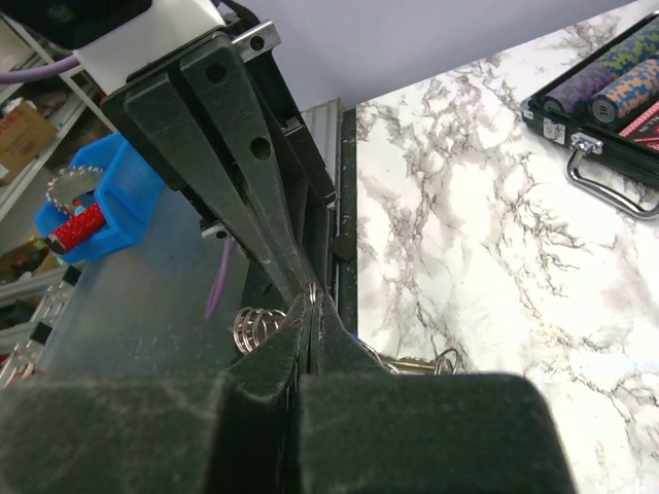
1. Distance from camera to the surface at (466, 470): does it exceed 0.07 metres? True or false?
False
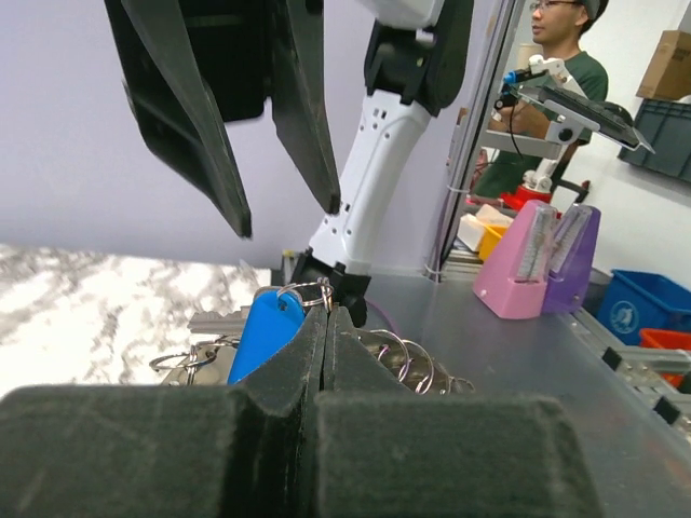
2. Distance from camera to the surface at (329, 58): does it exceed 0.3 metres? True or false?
True
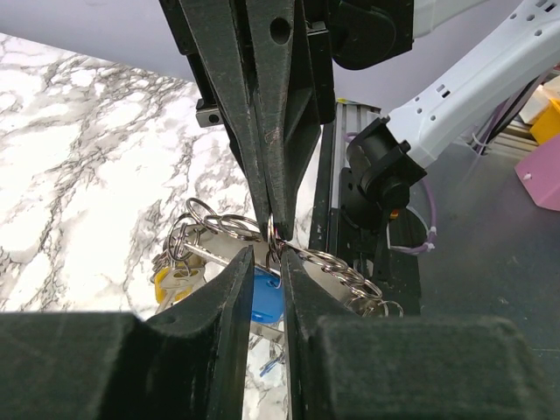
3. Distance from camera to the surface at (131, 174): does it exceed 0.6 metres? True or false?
False
